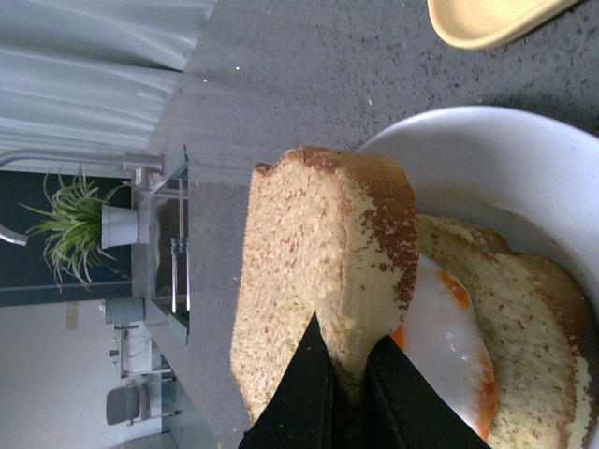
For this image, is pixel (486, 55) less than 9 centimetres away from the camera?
No

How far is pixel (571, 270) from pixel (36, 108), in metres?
Around 1.076 metres, point to point.

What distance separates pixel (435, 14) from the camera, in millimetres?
Roughly 165 millimetres from the viewpoint.

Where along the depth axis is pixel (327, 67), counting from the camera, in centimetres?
The depth is 27.3 centimetres.

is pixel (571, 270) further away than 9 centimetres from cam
Yes

